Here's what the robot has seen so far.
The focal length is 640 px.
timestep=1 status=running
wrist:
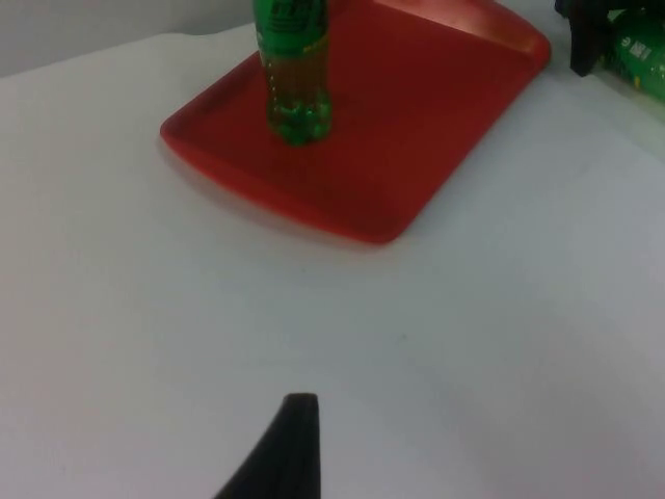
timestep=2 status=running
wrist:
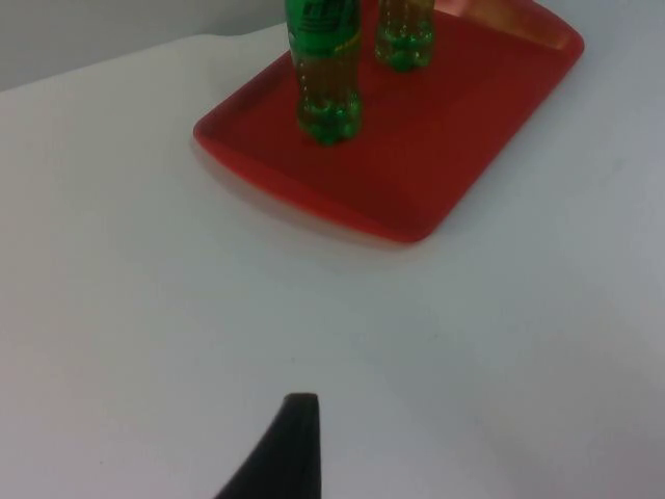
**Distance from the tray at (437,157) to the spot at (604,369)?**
9.3 inches

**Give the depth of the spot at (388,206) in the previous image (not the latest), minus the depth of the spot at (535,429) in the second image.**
5.1 inches

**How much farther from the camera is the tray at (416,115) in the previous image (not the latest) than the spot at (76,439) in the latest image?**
7.9 inches

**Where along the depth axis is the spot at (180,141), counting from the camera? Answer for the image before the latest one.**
22.5 inches

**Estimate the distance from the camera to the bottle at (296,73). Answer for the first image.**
21.1 inches

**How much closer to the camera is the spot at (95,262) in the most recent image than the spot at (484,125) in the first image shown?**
3.3 inches

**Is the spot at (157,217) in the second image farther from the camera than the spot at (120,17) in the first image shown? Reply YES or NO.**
NO

